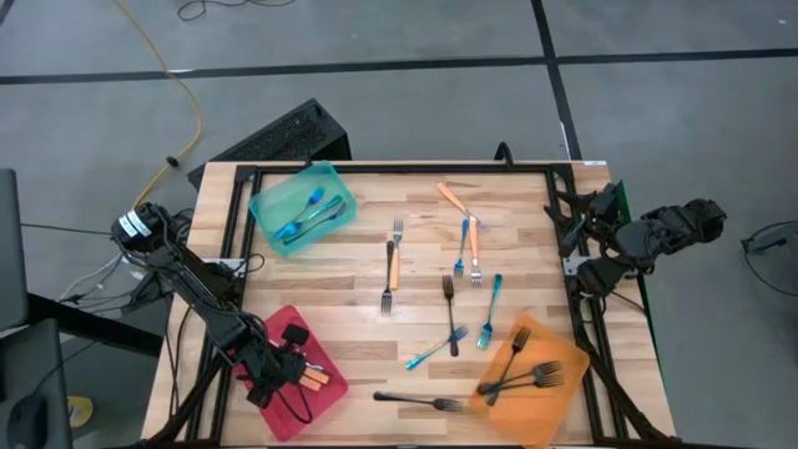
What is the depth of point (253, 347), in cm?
75.5
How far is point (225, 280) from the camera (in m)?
0.897
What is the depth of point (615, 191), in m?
0.797
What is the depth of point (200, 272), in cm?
85.1
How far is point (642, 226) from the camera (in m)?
0.671
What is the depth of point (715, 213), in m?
0.798
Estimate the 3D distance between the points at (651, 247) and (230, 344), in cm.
76.0
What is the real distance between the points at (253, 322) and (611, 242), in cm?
70.3
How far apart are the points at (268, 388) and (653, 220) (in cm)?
77.4
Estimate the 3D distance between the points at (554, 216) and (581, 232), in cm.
6.1
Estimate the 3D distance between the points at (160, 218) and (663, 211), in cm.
90.8
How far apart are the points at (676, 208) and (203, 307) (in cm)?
87.5
